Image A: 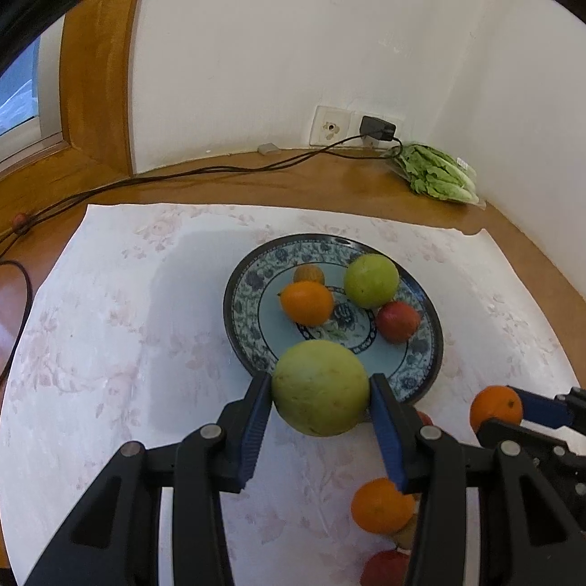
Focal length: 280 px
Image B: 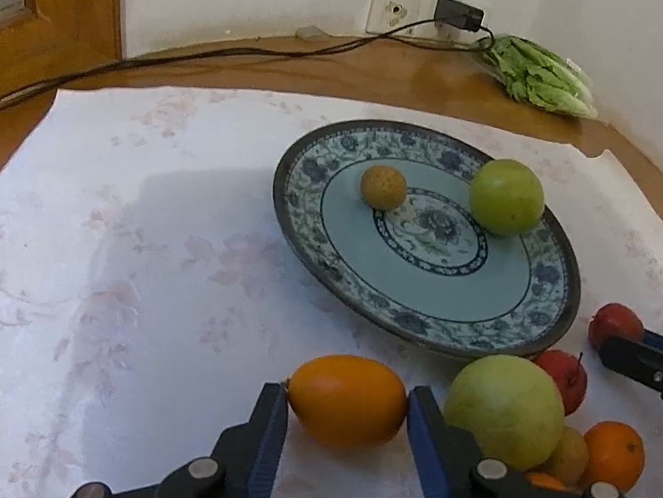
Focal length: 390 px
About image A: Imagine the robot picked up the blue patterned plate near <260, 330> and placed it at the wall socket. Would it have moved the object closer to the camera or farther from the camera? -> farther
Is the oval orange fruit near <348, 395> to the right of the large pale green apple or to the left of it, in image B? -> left
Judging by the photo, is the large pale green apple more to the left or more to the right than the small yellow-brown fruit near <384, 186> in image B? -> right
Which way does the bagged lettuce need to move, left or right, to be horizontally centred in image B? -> left
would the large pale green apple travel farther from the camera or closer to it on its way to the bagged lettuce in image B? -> farther
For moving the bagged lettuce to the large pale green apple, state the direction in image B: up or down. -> down
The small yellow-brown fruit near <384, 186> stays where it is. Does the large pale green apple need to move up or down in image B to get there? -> up
